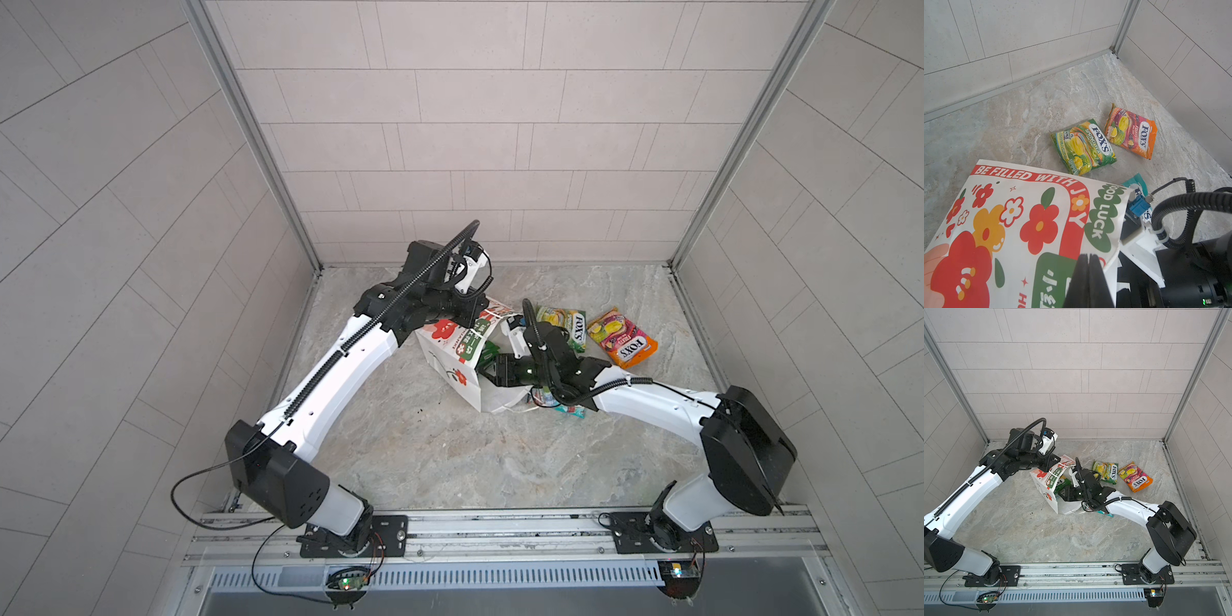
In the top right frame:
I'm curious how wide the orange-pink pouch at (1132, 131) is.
Looks like 165 millimetres.
